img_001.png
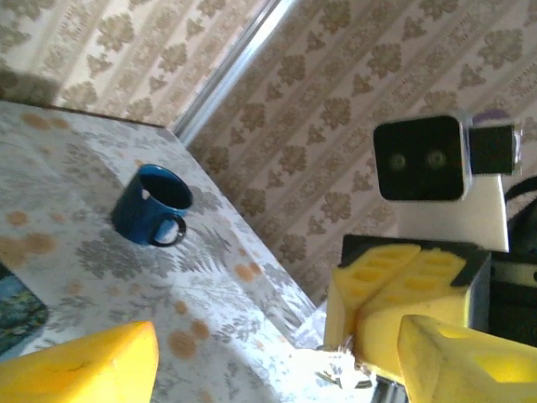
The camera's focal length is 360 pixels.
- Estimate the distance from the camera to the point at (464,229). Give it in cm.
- 17.3 centimetres
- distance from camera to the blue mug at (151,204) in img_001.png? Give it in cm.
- 47.1 centimetres
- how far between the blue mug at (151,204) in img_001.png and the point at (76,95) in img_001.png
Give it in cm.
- 31.9 centimetres
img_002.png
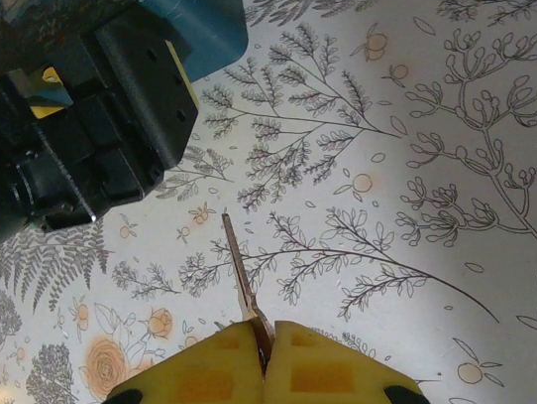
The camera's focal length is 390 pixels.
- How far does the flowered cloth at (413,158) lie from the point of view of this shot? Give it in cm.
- 17.5 centimetres
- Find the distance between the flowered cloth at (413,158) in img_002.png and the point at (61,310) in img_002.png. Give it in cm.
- 25.9 centimetres
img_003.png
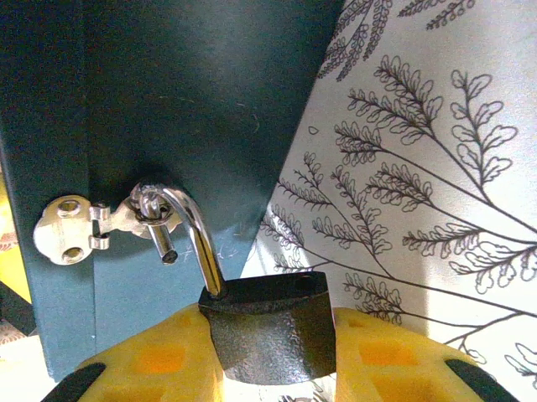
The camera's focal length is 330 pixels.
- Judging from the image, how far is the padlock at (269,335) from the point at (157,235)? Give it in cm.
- 3.9 centimetres
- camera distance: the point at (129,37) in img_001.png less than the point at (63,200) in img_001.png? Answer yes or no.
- no
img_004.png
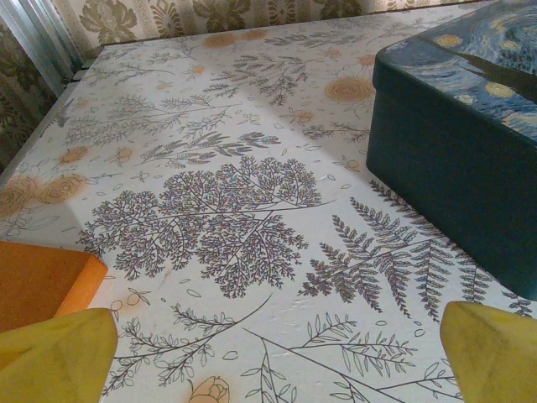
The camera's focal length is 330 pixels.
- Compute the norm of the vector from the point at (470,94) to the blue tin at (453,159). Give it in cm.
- 2.9 centimetres
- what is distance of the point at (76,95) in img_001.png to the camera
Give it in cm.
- 64.1 centimetres
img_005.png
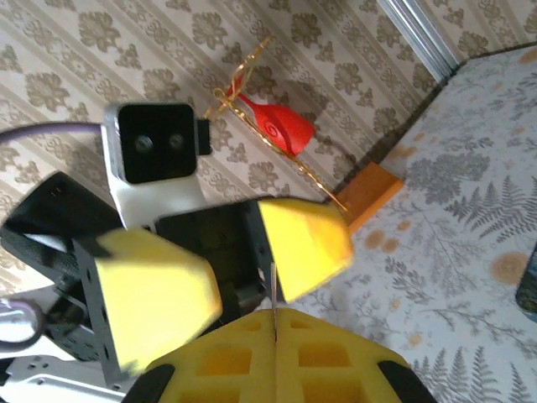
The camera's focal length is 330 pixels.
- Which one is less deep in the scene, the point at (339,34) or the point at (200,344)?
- the point at (200,344)
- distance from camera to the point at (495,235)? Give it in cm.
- 38.6 centimetres
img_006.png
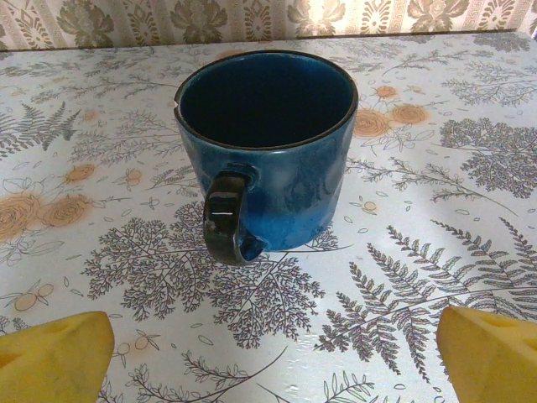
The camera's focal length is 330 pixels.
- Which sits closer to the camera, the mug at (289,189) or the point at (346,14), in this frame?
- the mug at (289,189)
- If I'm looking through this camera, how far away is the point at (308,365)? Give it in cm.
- 15.7 centimetres
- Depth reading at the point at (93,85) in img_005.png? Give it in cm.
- 60.0 centimetres
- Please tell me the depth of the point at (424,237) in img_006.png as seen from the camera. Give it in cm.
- 20.1 centimetres
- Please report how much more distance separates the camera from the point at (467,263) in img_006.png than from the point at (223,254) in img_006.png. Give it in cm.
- 5.5 centimetres
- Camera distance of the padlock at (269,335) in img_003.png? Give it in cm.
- 8.1 centimetres
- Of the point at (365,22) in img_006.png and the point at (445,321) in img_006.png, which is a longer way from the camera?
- the point at (365,22) in img_006.png
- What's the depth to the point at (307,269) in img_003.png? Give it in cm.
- 10.9 centimetres
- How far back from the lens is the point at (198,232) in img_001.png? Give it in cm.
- 64.3 centimetres
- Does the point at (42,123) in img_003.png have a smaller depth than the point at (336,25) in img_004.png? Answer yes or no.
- yes
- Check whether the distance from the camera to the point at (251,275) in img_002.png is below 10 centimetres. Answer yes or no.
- no
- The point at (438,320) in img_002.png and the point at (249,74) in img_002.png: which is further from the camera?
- the point at (249,74) in img_002.png
